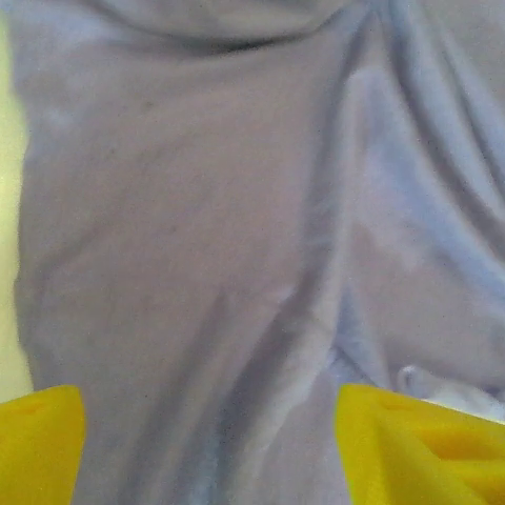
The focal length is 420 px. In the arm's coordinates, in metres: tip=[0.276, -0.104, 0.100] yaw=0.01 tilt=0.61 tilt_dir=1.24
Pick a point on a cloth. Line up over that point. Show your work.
Cloth: pixel (280, 194)
Spot straight below the gripper: (164, 358)
Offset right in the image ~ 0.053 m
Offset up in the image ~ 0.072 m
Image right, in the arm's axes = (cos(yaw), sin(yaw)) = (cos(0.01), sin(0.01)) = (1.000, 0.010)
Image up, in the arm's axes = (-sin(yaw), cos(yaw)) = (-0.010, 1.000)
Move = offset right * image right + offset up * image up = 0.053 * (1.000, 0.010) + 0.072 * (-0.010, 1.000) = (0.052, 0.073) m
New position = tip + move = (0.276, -0.104) + (0.052, 0.073) = (0.328, -0.031) m
Distance to move = sqrt(0.052**2 + 0.073**2) = 0.090 m
Lined up before moving (within 0.02 m)? 0.090 >= 0.02, so no
